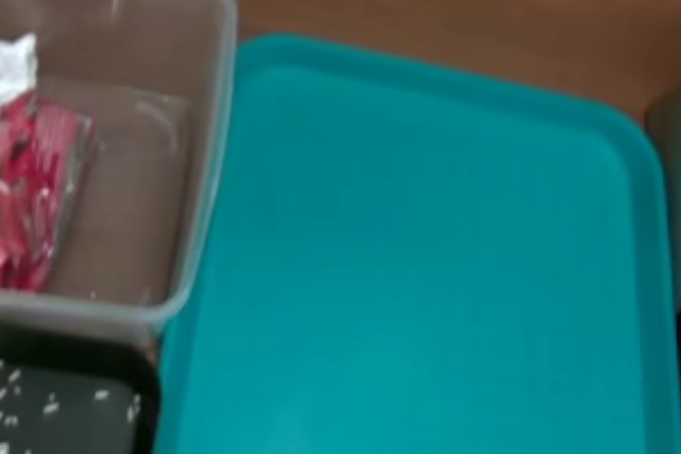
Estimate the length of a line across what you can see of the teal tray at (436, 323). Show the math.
Physical size ≈ 30.2 cm
Edges: (165, 355), (680, 426)
Size in pixels = √((680 - 165)² + (426 - 355)²) = 520 px
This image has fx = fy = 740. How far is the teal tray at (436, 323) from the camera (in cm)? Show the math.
Depth = focal length × physical size / size in pixels = 740 × 30.2 / 520 = 43.0 cm
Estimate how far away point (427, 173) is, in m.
0.473
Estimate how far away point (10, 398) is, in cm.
38.0
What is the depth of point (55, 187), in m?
0.378
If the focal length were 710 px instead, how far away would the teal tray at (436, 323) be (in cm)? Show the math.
Depth = focal length × physical size / size in pixels = 710 × 30.2 / 520 = 41.2 cm
